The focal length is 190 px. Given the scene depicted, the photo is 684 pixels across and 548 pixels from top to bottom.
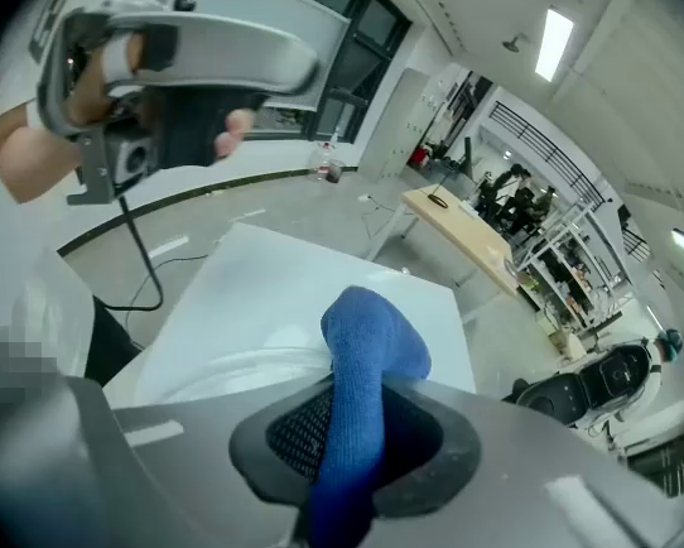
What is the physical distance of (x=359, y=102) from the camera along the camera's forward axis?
219.5 cm

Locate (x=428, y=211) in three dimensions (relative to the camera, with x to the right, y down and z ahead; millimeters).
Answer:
(555, -412, 1122)

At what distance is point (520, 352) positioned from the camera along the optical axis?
5.467 feet

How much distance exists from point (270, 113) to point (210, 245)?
1651 millimetres

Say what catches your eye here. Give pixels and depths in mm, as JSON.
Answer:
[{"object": "cloth", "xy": [355, 376], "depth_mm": 75}]

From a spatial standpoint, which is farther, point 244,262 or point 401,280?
point 401,280

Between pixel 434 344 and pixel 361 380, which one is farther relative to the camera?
pixel 434 344

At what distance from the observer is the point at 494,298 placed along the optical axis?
40.00 inches

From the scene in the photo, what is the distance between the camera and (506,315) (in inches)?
78.22

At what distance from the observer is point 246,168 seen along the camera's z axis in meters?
1.809

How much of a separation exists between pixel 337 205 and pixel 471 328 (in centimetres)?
202.2

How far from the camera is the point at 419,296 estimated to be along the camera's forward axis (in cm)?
22.6

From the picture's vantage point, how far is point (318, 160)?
2164 mm

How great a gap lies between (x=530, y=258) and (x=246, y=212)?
3933mm

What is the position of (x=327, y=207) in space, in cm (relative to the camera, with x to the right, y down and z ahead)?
(-16.9, -73.8, 206.1)

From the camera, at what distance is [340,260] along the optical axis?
218 mm

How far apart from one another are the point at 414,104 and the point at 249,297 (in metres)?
3.031

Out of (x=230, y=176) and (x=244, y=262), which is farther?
(x=230, y=176)
